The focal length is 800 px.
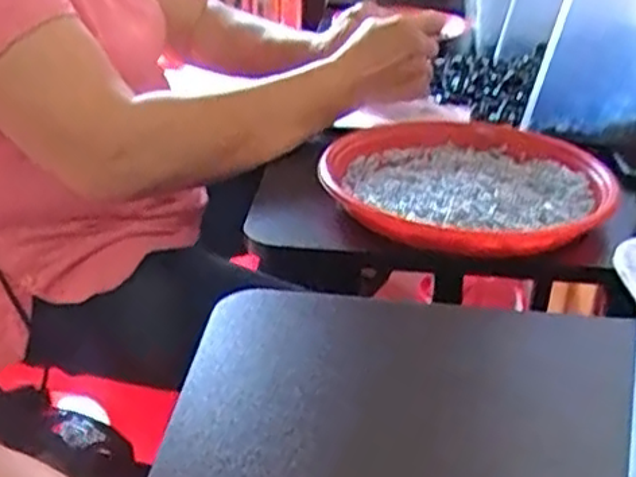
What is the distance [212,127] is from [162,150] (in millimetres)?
52

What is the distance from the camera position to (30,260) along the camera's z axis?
0.84 metres

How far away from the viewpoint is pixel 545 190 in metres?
0.68

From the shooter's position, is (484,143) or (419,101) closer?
(484,143)

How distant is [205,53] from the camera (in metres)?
1.07

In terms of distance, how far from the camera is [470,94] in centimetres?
92.2

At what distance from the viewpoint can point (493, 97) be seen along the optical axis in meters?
0.89

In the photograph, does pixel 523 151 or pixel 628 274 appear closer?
pixel 628 274

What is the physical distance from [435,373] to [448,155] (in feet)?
0.93

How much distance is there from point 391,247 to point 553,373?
0.576 ft

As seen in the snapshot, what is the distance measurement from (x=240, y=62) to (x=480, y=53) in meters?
0.33

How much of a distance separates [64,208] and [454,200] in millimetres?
438

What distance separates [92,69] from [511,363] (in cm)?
43.3

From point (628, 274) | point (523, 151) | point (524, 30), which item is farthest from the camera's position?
point (524, 30)

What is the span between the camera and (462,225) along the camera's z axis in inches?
23.67

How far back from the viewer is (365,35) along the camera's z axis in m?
0.81

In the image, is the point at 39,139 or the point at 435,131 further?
the point at 435,131

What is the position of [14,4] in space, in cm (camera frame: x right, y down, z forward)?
(-26.6, -20.5, 69.6)

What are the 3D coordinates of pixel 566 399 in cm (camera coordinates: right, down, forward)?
(14.9, 9.6, 47.7)

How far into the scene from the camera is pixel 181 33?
1.09 metres

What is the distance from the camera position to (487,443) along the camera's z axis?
0.49 m

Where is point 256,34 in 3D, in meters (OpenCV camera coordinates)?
(-0.077, -0.257, 1.001)

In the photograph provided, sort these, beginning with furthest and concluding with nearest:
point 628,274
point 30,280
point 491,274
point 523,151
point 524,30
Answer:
point 524,30, point 30,280, point 523,151, point 491,274, point 628,274
